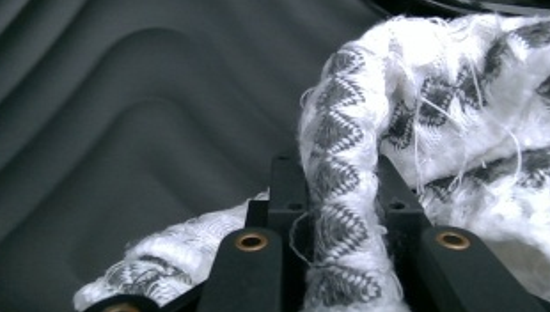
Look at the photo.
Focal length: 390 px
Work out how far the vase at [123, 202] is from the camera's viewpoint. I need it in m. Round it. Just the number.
Vase not visible
How much distance lies between the point at [428, 277] and the point at [549, 66], point to point (m)? Round it. Just the number.
0.06
Depth to the point at [25, 280], please. I need it in m. Round it. Just the number.
0.25
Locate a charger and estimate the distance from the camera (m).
No charger in this image
Give a pixel on the cloth, and its distance along the optical axis in m.
[346, 233], 0.07 m
